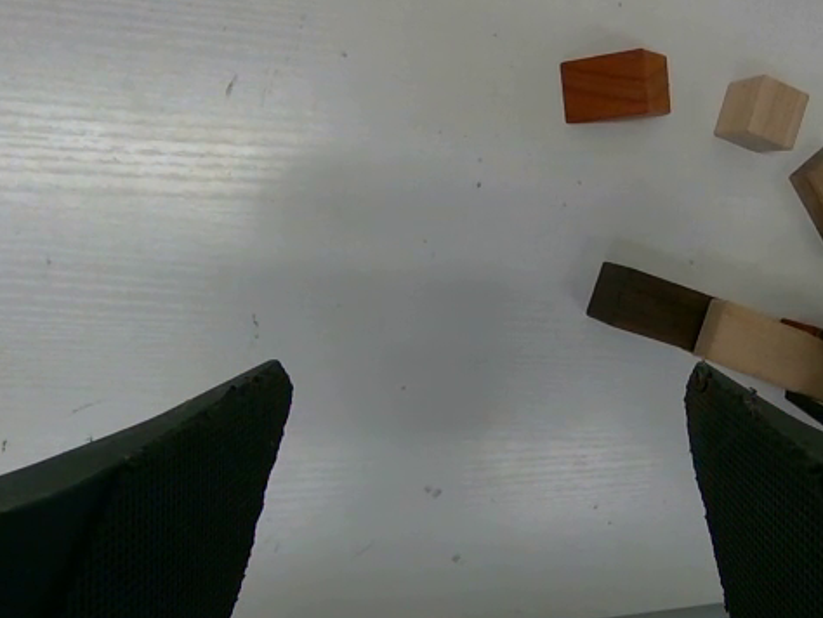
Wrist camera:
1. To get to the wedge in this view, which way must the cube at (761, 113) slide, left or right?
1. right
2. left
2
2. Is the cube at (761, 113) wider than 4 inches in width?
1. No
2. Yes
1
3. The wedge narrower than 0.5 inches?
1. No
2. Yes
1
